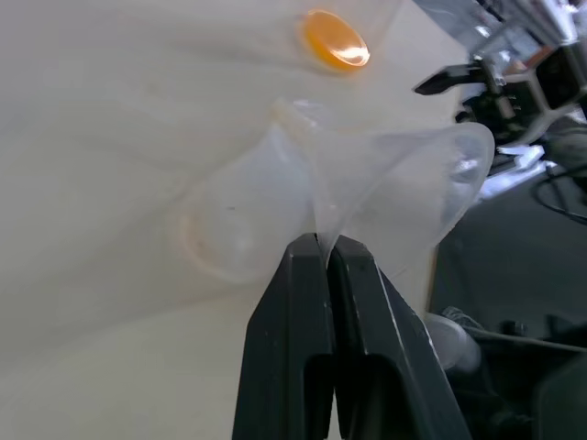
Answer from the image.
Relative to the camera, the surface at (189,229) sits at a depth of 25.9 cm.
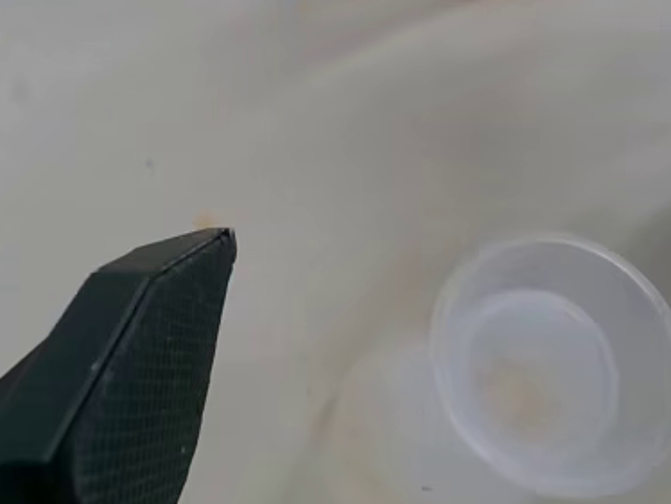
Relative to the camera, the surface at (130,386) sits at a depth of 7.0 cm.
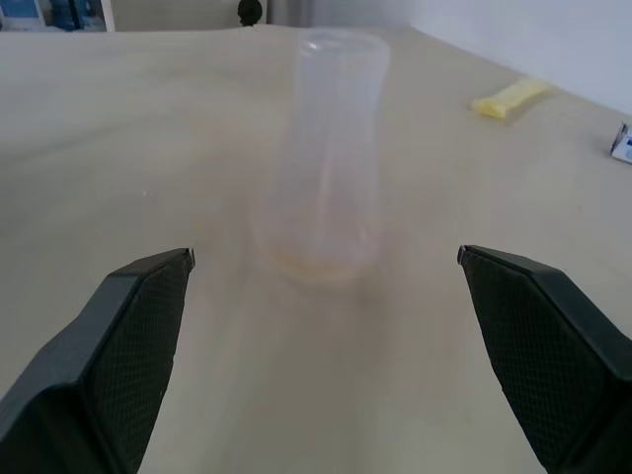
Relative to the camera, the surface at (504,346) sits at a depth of 8.1 cm.
